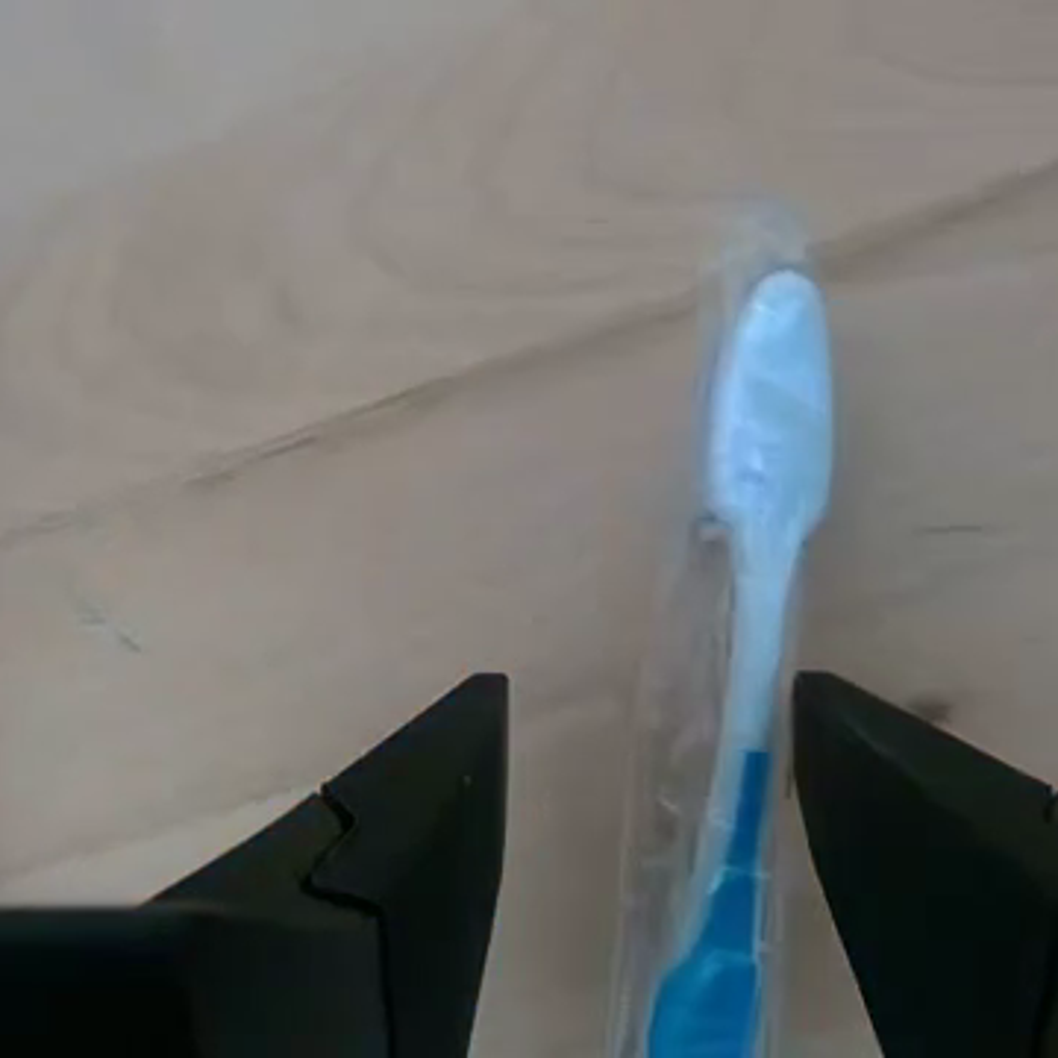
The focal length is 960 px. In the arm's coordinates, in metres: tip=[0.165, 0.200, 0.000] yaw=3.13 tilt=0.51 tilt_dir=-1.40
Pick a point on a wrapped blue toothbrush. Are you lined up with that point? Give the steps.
Wrapped blue toothbrush: at (750, 589)
Spot straight below the gripper: (646, 703)
Error right in the picture ≈ 0.013 m
Error up in the picture ≈ 0.014 m
Picture right, in the arm's axes = (cos(yaw), sin(yaw)) = (cos(3.13), sin(3.13)) = (-1.000, 0.012)
Picture up, in the arm's axes = (-sin(yaw), cos(yaw)) = (-0.012, -1.000)
Move = error right · picture right + error up · picture up = 0.013 · (-1.000, 0.012) + 0.014 · (-0.012, -1.000) = (-0.013, -0.014) m
Goal = tip + move = (0.165, 0.200) + (-0.013, -0.014) = (0.152, 0.186) m
Length of the move = √((-0.013)² + (-0.014)²) = 0.019 m
Lined up (within 0.02 m)? 0.019 < 0.02, so yes
